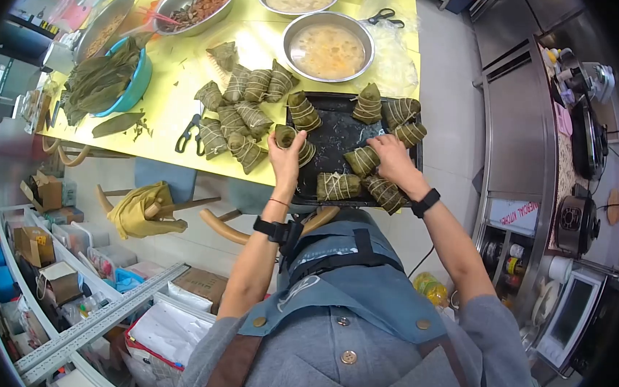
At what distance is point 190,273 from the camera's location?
128.9 centimetres

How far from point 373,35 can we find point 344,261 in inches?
23.32

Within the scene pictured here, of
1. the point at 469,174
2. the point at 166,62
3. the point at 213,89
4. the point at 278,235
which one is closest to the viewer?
the point at 278,235

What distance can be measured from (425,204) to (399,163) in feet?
0.304

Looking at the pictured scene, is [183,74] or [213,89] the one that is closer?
[213,89]

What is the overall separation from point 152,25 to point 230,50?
359 millimetres

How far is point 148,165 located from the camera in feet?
2.676

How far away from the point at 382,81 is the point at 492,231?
1216mm

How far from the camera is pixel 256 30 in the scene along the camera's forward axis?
53.3 centimetres

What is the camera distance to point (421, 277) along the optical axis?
128.6cm

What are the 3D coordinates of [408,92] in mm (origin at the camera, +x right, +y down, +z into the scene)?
(253, -253, 480)

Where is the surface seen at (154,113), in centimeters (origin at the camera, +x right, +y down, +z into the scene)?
(-49.7, -25.8, 56.0)

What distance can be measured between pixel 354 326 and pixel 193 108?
640 millimetres

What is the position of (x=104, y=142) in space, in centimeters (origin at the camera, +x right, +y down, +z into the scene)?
(-77.3, -19.1, 55.8)

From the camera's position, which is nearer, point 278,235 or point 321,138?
point 278,235

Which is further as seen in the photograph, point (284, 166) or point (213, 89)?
point (213, 89)

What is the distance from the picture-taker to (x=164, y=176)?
86.6 cm

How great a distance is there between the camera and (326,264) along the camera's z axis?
1.217 feet

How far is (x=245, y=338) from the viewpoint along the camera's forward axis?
183 mm

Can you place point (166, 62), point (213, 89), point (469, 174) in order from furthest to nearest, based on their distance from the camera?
point (469, 174), point (166, 62), point (213, 89)

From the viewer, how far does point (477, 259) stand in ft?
0.858

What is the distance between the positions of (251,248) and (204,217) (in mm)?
364

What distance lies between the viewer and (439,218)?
1.070ft
